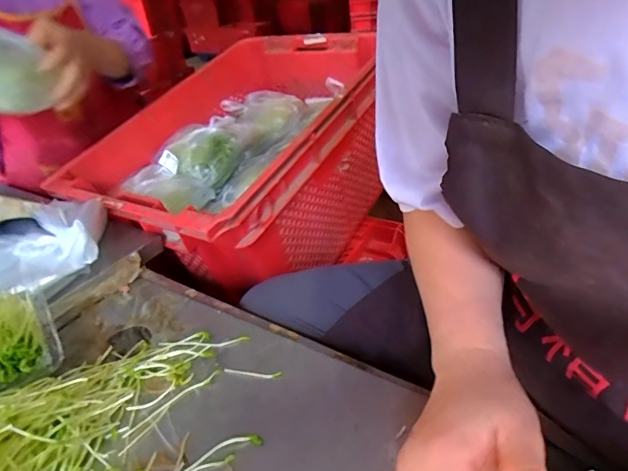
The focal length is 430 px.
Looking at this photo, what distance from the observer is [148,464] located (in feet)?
1.118

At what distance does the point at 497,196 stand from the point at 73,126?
0.954 m

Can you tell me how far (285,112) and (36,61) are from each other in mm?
525

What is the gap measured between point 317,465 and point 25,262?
473 millimetres

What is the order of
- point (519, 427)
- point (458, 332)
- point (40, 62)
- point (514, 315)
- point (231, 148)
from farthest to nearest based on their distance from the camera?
point (231, 148), point (40, 62), point (514, 315), point (458, 332), point (519, 427)

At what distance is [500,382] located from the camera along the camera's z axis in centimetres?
24.2

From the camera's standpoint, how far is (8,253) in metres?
0.578

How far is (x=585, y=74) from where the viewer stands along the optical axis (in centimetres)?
16.9

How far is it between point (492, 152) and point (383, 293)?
28.8 cm

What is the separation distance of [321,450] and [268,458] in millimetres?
42

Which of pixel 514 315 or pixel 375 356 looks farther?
pixel 375 356

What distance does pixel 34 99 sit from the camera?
0.579 m

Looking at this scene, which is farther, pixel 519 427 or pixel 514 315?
pixel 514 315

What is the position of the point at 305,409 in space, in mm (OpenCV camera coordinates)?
(-7, 152, 376)

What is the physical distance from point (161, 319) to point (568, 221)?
17.31 inches

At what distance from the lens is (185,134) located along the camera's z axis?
851 millimetres

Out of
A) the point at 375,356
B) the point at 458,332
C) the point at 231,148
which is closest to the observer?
the point at 458,332

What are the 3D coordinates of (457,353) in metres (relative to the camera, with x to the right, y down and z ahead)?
(0.090, 0.074, 0.270)

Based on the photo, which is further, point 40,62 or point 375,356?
point 40,62

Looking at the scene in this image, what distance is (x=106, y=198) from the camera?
2.175ft

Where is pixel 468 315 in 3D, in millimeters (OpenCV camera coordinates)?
(103, 53, 286)

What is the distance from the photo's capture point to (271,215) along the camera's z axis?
62.6 centimetres

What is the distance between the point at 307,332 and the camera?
0.493 metres
